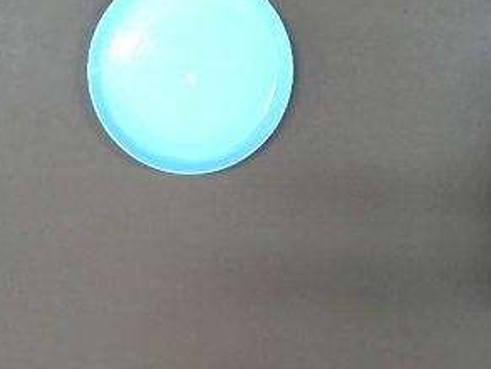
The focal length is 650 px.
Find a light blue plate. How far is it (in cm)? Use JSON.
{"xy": [188, 64], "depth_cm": 60.2}
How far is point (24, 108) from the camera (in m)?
0.62
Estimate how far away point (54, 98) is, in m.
0.62
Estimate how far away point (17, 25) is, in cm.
60.8
